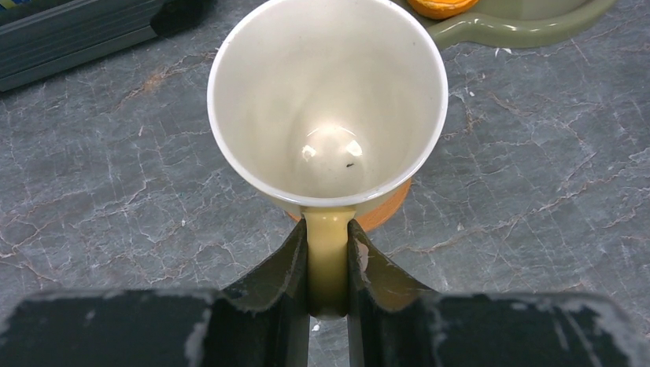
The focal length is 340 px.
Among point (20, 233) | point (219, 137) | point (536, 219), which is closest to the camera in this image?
point (219, 137)

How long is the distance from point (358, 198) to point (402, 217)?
112 mm

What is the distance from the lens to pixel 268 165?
144mm

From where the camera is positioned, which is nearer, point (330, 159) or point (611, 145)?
point (330, 159)

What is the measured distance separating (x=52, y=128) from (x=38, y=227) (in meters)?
0.069

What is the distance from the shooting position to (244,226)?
216mm

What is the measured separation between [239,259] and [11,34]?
186 millimetres

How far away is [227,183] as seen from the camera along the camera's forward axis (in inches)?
8.76

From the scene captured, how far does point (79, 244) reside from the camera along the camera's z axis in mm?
221

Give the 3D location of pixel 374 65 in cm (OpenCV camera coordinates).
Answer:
(2.1, -4.8, 13.9)

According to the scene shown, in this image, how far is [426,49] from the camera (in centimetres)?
11.6

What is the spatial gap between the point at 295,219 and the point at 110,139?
0.464 feet

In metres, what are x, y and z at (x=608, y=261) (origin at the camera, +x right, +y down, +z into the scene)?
(0.169, 0.046, 0.196)

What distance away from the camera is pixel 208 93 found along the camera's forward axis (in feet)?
0.368

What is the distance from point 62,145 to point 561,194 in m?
0.330

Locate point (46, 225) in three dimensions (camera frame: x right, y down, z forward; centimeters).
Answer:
(-18.2, 2.8, 22.5)

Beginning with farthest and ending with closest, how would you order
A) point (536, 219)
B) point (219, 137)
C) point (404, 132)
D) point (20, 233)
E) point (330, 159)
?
point (20, 233) → point (536, 219) → point (330, 159) → point (404, 132) → point (219, 137)

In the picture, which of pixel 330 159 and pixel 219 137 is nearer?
pixel 219 137

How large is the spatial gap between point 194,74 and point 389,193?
0.190 metres

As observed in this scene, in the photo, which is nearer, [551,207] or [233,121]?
[233,121]

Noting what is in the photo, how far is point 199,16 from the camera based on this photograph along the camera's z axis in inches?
9.33

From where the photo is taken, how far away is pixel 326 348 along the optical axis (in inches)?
7.78

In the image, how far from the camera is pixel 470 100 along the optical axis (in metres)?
0.223
